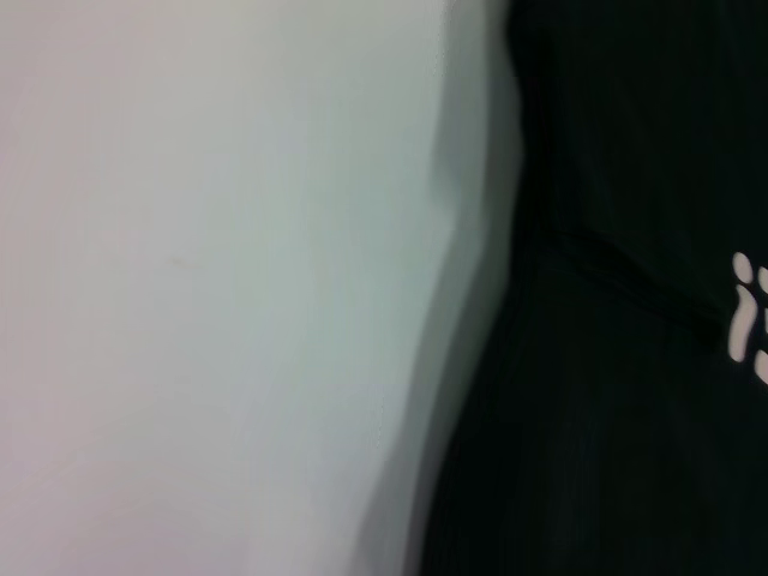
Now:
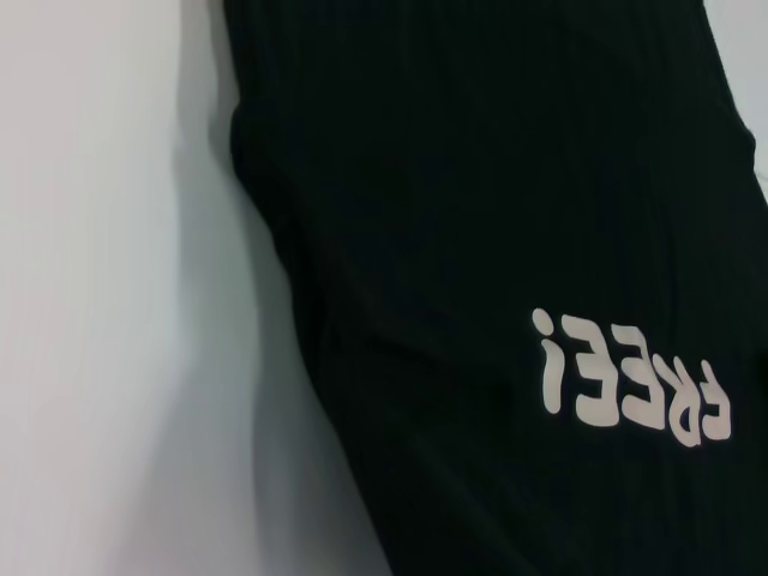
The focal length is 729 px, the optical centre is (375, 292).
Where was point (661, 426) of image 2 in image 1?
out of view
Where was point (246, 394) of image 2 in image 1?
[466, 247]
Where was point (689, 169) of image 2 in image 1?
out of view
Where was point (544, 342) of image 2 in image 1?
[739, 288]
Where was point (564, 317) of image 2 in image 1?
[762, 270]
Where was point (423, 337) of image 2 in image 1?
[632, 245]
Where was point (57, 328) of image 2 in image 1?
[323, 130]
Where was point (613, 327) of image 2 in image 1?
out of view
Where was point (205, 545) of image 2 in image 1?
[412, 374]
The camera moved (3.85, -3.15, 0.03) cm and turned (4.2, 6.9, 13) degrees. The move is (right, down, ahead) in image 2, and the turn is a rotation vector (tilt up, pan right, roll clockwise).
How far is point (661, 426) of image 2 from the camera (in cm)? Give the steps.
In image 1: out of view, so can't triangulate
Estimated depth: about 37.0 cm
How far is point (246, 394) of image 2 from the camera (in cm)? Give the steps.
In image 1: (466, 247)
Lens distortion: small
Corrected for the turn = (466, 247) rotated by (-4.2, -6.9, -13) degrees = (372, 291)
Shift in x = 372 - 246 = 126 px
Pixels from centre = 372 - 375 = -3 px
Depth = (focal length * move right - pixels from centre * move ahead) / shift = (729 * 3.85 - (-3) * 0.03) / 126 = (2806.65 - (-0.09)) / 126 = 2806.74 / 126 = 22.3 cm
